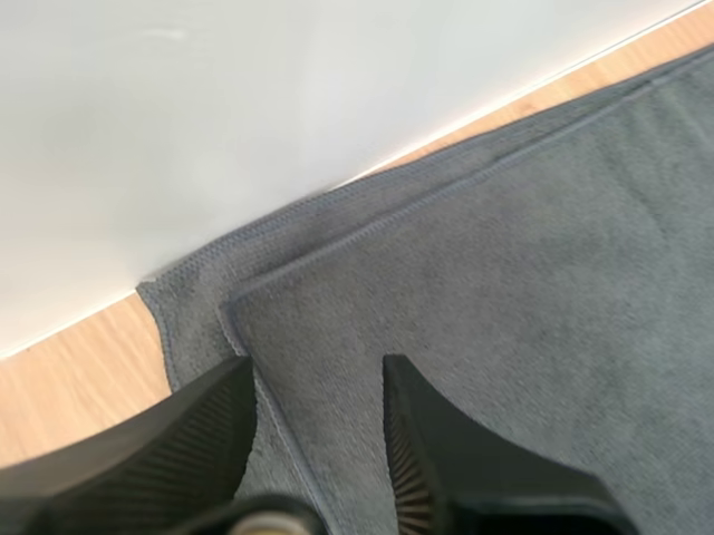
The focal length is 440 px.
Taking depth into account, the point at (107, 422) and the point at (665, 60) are 0.292 m apart.
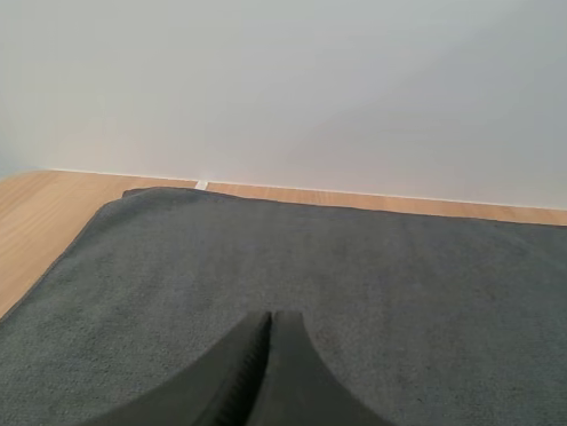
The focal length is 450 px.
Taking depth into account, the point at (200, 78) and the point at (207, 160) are 0.089 m apart.
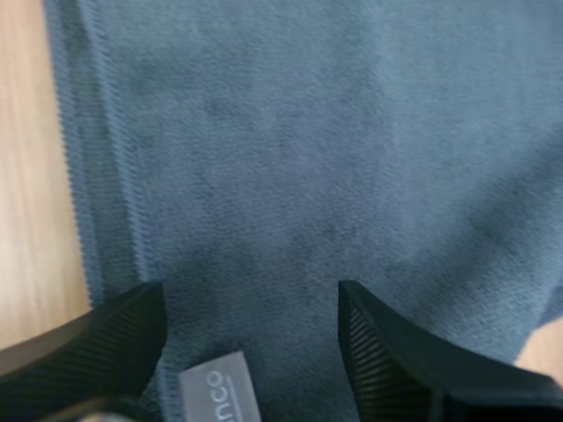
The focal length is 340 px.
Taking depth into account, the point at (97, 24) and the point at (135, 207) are 0.068 m apart.
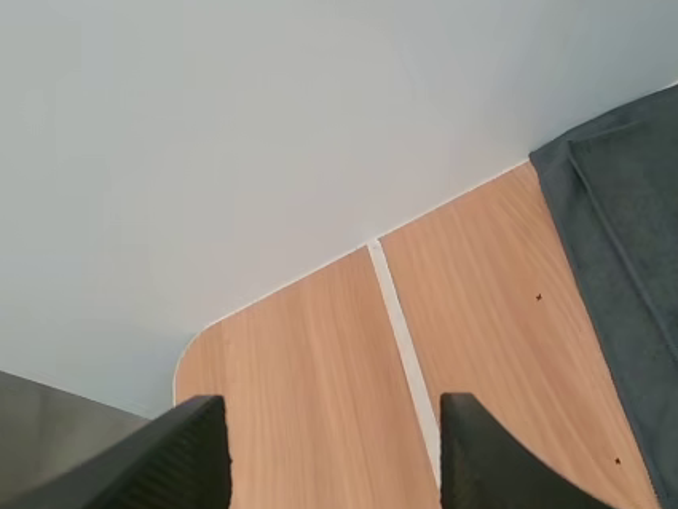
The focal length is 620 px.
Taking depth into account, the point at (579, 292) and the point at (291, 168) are 0.217 m apart.
